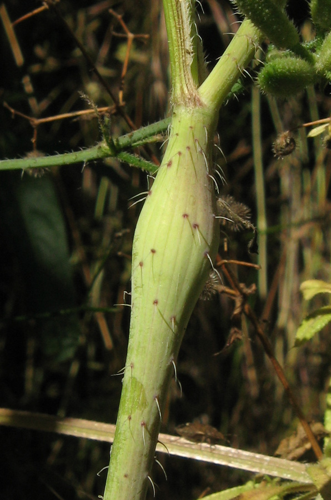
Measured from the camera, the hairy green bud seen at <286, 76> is 0.086 metres away.
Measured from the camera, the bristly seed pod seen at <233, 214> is 0.096 metres away.
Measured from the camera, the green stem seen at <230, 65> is 0.090 metres away.
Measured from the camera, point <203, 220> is 0.086 metres away.
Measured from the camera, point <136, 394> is 0.086 metres away.
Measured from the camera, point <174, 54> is 0.090 metres away.
